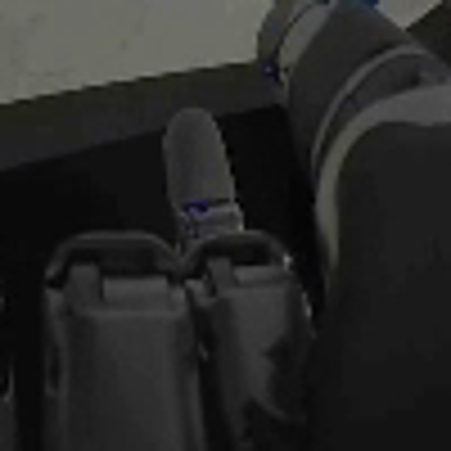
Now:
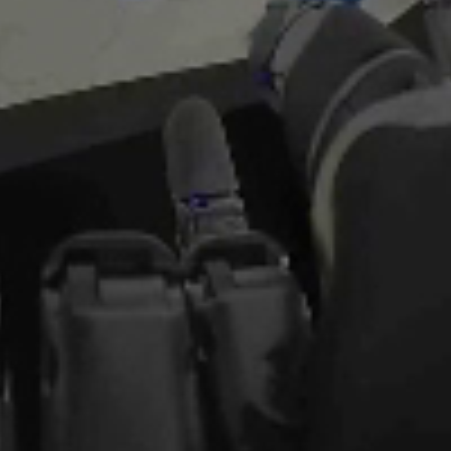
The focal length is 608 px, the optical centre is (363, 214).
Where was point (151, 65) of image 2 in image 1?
[170, 62]
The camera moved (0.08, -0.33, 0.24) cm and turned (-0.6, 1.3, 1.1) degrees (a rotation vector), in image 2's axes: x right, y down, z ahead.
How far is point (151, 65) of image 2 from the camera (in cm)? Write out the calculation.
In image 1: (170, 62)
Lens distortion: too large to triangulate
Depth by eye ≈ 31.7 cm
